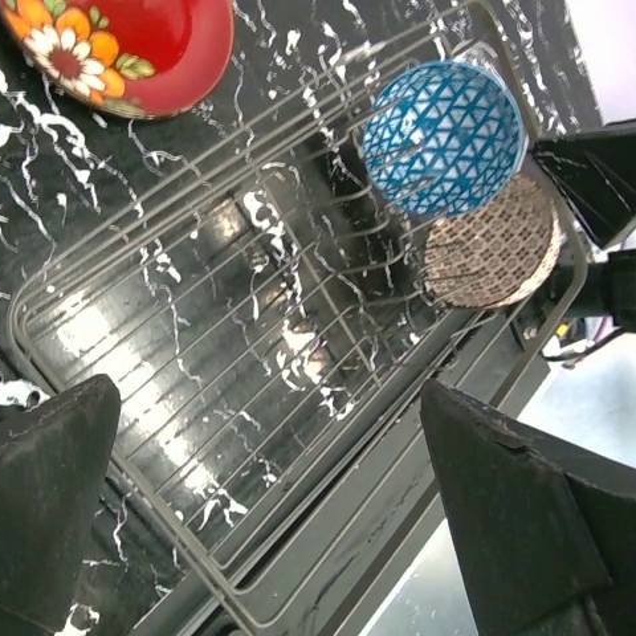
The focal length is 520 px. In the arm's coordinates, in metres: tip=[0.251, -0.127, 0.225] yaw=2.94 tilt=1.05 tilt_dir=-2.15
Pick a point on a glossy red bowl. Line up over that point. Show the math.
Glossy red bowl: pixel (137, 58)
Going straight down, the gripper lands at: (92, 371)
Offset right in the image ≈ 0.018 m
Offset up in the image ≈ 0.209 m
Image right, in the arm's axes = (cos(yaw), sin(yaw)) = (cos(2.94), sin(2.94)) = (-0.980, 0.200)
Image up, in the arm's axes = (-sin(yaw), cos(yaw)) = (-0.200, -0.980)
Move = offset right × image right + offset up × image up = 0.018 × (-0.980, 0.200) + 0.209 × (-0.200, -0.980) = (-0.059, -0.201) m
New position = tip + move = (0.251, -0.127) + (-0.059, -0.201) = (0.192, -0.328) m
Distance to move = √((-0.059)² + (-0.201)²) = 0.209 m
Already lined up (within 0.02 m)? 0.209 ≥ 0.02, so no
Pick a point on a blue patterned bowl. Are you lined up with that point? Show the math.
Blue patterned bowl: pixel (443, 139)
Going straight down, the gripper lands at: (92, 371)
Offset right in the image ≈ 0.229 m
Offset up in the image ≈ 0.176 m
Image right, in the arm's axes = (cos(yaw), sin(yaw)) = (cos(2.94), sin(2.94)) = (-0.980, 0.200)
Image up, in the arm's axes = (-sin(yaw), cos(yaw)) = (-0.200, -0.980)
Move = offset right × image right + offset up × image up = 0.229 × (-0.980, 0.200) + 0.176 × (-0.200, -0.980) = (-0.260, -0.127) m
New position = tip + move = (0.251, -0.127) + (-0.260, -0.127) = (-0.009, -0.254) m
Distance to move = √((-0.260)² + (-0.127)²) = 0.289 m
Lined up (within 0.02 m)? 0.289 ≥ 0.02, so no
